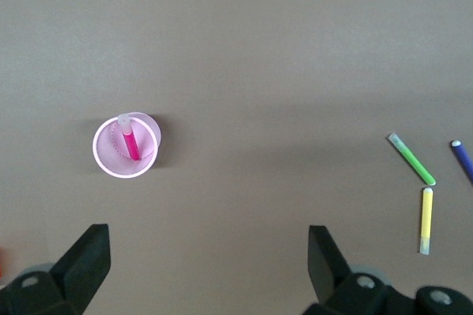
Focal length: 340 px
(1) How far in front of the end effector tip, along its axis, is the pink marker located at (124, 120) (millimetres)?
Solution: In the gripper's forward direction, the gap from the tips to the pink marker located at (124, 120) measures 300 millimetres.
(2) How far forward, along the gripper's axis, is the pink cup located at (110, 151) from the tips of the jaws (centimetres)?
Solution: The pink cup located at (110, 151) lies ahead of the gripper tips, along the gripper axis, by 36.6 centimetres.
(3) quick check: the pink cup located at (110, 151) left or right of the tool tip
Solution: To line up with the pink cup located at (110, 151), the gripper must shift left.
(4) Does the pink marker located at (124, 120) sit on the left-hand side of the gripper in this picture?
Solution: yep
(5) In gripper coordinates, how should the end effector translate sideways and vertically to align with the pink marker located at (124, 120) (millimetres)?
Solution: The alignment correction needed for the pink marker located at (124, 120) in gripper coordinates is 135 millimetres left and 32 millimetres up.
